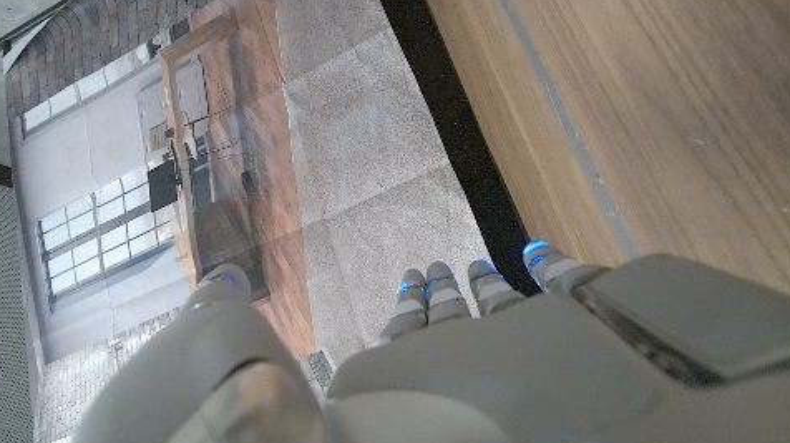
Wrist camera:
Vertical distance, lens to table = 125 mm.
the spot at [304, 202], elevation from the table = 280 mm.
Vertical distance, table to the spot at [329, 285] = 275 mm.
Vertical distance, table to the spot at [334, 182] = 227 mm.
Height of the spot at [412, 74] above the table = 65 mm.
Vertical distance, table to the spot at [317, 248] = 279 mm.
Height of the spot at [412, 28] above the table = 37 mm.
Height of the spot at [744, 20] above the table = 0 mm.
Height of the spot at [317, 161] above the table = 243 mm.
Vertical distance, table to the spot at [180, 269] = 513 mm.
